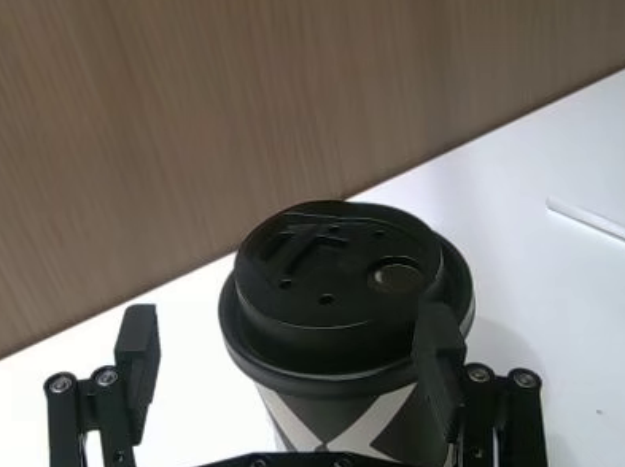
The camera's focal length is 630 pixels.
range to point (322, 64)	40 cm
range to point (528, 200)	41 cm
range to point (59, 72)	32 cm
range to point (247, 396)	32 cm
range to point (616, 2)	52 cm
range to point (121, 382)	15 cm
Euclidean distance point (121, 382) to point (616, 2)	53 cm
point (307, 123) depth estimate	42 cm
